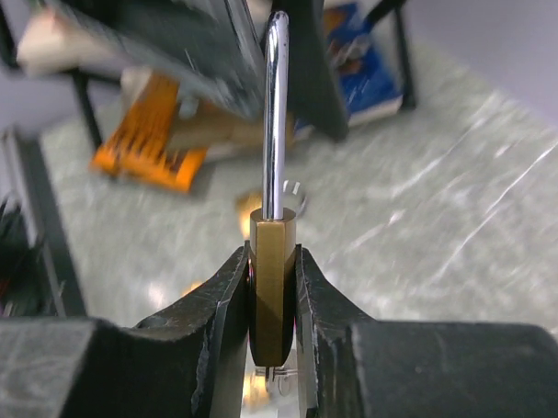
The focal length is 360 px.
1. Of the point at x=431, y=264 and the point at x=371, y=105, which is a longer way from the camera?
the point at x=371, y=105
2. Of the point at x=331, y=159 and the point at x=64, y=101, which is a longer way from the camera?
the point at x=64, y=101
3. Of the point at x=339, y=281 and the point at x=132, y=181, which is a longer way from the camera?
the point at x=132, y=181
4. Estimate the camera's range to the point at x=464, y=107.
577 mm
